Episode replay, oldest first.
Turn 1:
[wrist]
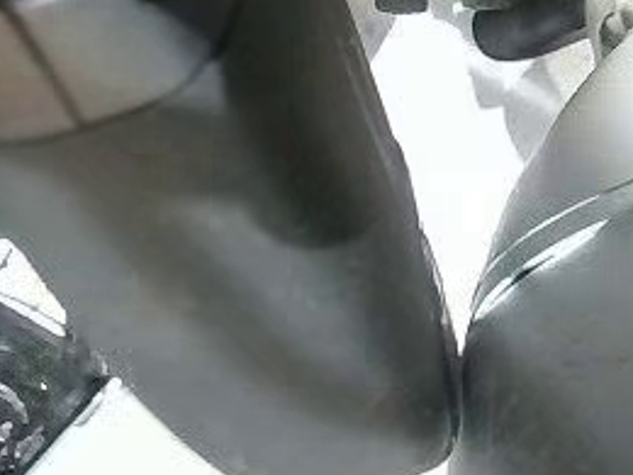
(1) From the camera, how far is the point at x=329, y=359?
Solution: 3 inches.
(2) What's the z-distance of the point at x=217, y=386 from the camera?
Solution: 3 inches.
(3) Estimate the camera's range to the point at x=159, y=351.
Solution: 3 inches.
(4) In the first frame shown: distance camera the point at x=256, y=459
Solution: 3 inches.
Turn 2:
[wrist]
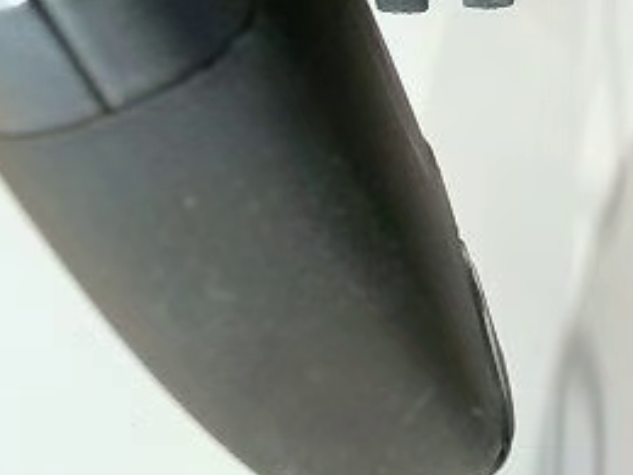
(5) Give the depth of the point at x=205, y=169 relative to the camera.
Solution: 2 inches.
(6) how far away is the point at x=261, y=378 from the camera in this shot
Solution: 3 inches.
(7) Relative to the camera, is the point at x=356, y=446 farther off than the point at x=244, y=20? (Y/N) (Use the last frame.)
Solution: Y.
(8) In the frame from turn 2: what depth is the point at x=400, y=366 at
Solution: 3 inches.
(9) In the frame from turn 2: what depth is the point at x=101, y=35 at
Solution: 2 inches.
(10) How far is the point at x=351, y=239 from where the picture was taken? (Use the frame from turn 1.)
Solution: 3 inches.
